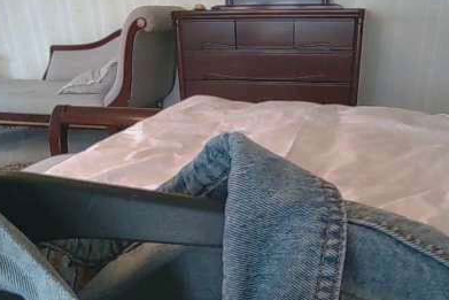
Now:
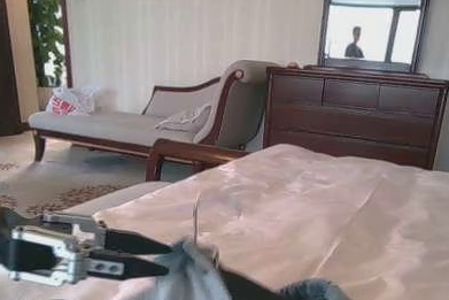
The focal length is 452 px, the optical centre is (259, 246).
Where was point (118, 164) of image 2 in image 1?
[26, 139]
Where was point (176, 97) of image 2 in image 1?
[77, 56]
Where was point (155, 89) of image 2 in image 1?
[52, 49]
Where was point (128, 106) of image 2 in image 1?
[24, 72]
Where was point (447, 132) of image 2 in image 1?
[367, 64]
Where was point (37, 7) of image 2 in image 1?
out of view
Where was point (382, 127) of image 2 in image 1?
[302, 65]
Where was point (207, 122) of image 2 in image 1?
[115, 80]
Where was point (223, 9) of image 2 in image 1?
out of view
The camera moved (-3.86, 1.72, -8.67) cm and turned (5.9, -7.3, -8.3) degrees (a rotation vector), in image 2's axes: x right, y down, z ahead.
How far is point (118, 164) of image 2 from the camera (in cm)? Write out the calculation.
Match in image 1: (26, 139)
Lens distortion: small
Without the rotation = (26, 139) rotated by (-5.9, 7.3, 8.3) degrees = (112, 165)
Parallax in x = 112 − 118 = -6 px, too small to triangulate
Depth by eye ≈ 379.2 cm
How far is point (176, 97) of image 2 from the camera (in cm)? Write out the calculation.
Match in image 1: (77, 56)
Lens distortion: small
Without the rotation = (77, 56) rotated by (-5.9, 7.3, 8.3) degrees = (170, 96)
Parallax in x = 170 − 176 = -6 px, too small to triangulate
Depth by eye ≈ 367.4 cm
